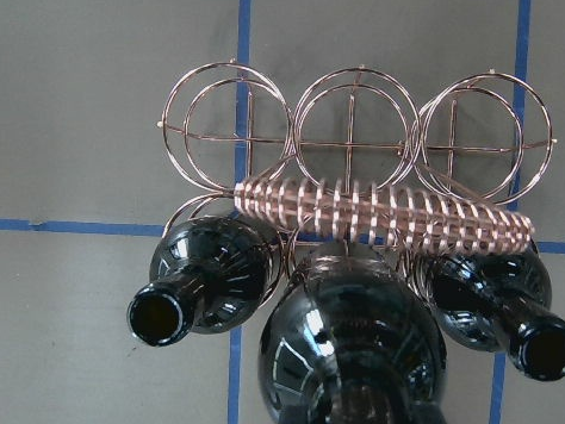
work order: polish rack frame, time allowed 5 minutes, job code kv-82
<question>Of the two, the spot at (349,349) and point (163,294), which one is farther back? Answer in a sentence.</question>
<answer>Of the spot at (349,349) and point (163,294), the one sitting further away is point (163,294).</answer>
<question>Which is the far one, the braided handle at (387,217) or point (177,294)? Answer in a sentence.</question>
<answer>Of the braided handle at (387,217) and point (177,294), the more distant from the viewpoint is point (177,294).</answer>
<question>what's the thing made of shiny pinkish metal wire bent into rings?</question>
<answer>a wire bottle rack</answer>
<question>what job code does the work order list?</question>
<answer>kv-82</answer>
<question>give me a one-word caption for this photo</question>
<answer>bottles</answer>
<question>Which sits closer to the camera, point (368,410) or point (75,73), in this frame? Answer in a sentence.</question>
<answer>Comparing point (368,410) with point (75,73), the nearer to the camera is point (368,410).</answer>
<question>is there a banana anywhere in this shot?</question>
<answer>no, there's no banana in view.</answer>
